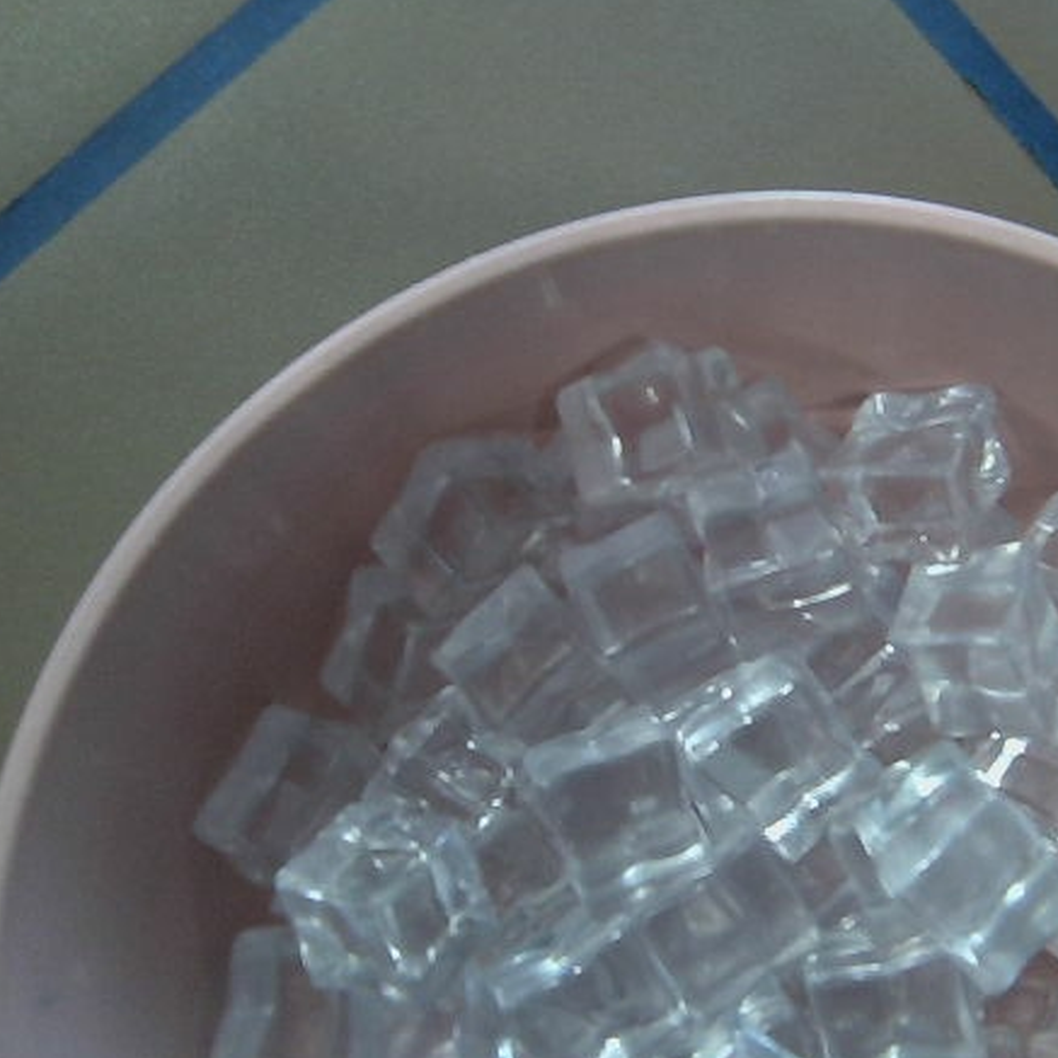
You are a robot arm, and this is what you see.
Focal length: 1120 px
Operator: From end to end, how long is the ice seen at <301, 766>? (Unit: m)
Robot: Probably 0.026 m.
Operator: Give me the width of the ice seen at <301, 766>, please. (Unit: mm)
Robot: 18 mm wide.
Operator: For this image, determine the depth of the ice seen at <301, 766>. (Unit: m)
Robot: Maybe 0.185 m.
